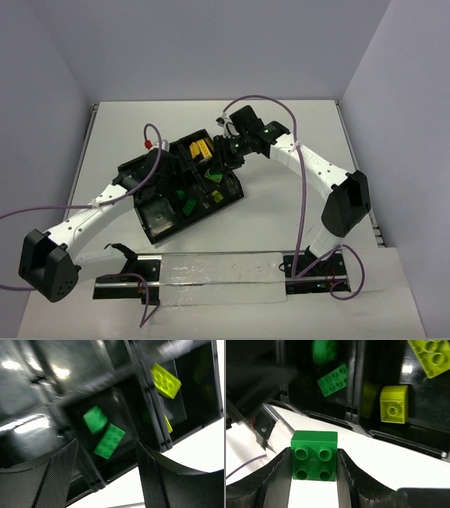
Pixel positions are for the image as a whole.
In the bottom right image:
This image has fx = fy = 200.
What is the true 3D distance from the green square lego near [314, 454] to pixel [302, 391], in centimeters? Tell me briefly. Approximately 20.1 cm.
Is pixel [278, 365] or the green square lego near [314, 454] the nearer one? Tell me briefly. The green square lego near [314, 454], I think.
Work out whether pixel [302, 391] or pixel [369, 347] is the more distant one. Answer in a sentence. Pixel [302, 391] is deeper.
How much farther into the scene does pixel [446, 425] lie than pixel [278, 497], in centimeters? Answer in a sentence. Pixel [446, 425] is farther by 17.4 cm.
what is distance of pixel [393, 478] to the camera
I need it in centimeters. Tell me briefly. Somewhere near 34.2 cm.
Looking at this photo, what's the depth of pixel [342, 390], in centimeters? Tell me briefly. About 33.8 cm from the camera.
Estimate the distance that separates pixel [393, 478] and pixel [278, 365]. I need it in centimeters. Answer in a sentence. I get 25.6 cm.
